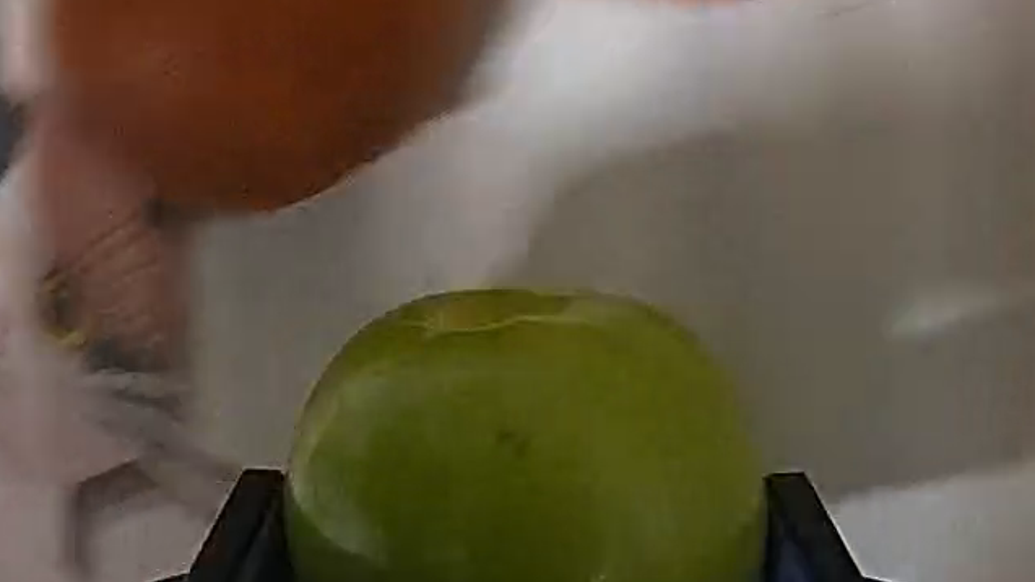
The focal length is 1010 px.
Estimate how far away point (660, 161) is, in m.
0.146
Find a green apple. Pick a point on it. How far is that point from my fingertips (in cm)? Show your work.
Where the fingertips would meet: at (529, 516), depth ~ 12.9 cm
Green apple: at (523, 493), depth ~ 9.2 cm
Ahead = object depth - fingertip depth = 9.2 - 12.9 = -3.7 cm
Right of the fingertips ~ -0.1 cm
Down from the fingertips ~ -1.3 cm
Total distance = sqrt(ahead**2 + right**2 + down**2) = sqrt((-3.7)**2 + (-0.1)**2 + (-1.3)**2) = 3.9 cm
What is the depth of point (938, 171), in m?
0.132
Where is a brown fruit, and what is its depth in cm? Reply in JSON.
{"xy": [252, 8], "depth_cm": 11.8}
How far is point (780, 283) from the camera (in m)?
0.141
